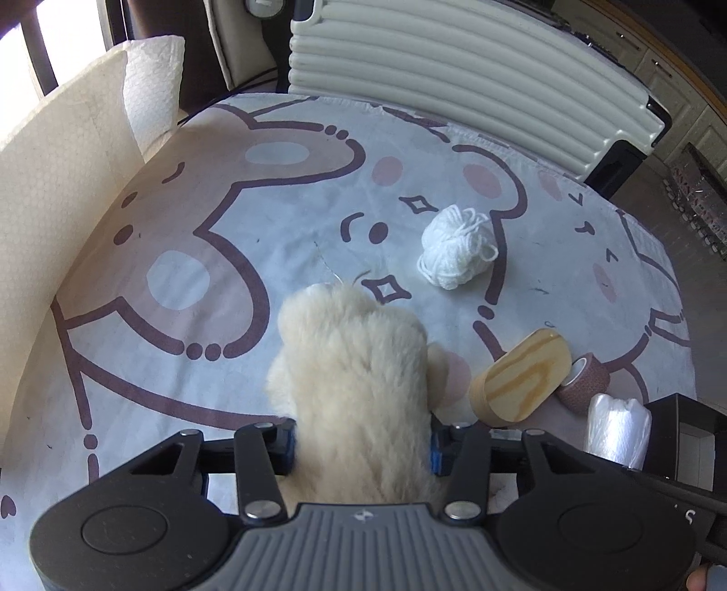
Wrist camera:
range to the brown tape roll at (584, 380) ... 8.1 in
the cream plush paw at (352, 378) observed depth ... 4.4 in
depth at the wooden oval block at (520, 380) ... 8.5 in
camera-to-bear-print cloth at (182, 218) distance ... 10.3 in
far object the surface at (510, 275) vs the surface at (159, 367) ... the surface at (510, 275)
